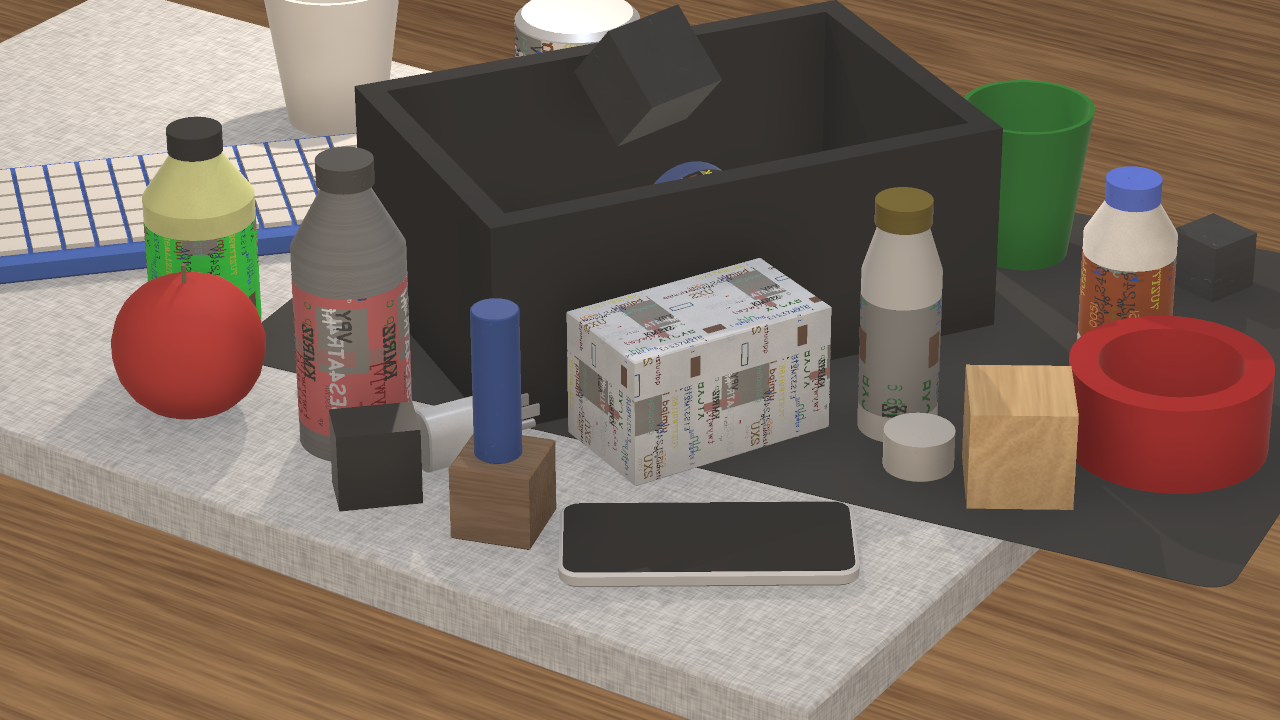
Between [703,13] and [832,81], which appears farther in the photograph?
[703,13]

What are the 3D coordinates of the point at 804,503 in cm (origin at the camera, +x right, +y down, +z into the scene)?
(8.3, 7.3, 188.7)

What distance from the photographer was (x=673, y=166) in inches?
85.39

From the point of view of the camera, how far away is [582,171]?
2.144m

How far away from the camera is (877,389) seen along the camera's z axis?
6.387 ft

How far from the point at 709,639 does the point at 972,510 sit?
18.2 cm

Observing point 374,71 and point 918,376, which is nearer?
point 918,376

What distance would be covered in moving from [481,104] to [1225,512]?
0.490 m

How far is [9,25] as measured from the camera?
4244mm

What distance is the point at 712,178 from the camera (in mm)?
1966

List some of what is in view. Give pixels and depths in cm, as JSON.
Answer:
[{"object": "bottle", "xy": [1128, 252], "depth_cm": 198.8}, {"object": "cube", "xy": [1215, 257], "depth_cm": 208.7}]

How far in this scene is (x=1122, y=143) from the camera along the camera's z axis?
155.43 inches

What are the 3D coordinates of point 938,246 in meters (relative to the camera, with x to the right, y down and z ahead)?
(0.163, -0.062, 2.038)

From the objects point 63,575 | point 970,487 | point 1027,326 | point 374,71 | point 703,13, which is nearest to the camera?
point 970,487

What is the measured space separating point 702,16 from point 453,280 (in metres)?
2.310

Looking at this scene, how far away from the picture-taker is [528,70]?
2101 mm

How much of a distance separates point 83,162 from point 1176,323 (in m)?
0.676

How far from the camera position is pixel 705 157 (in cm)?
217.6
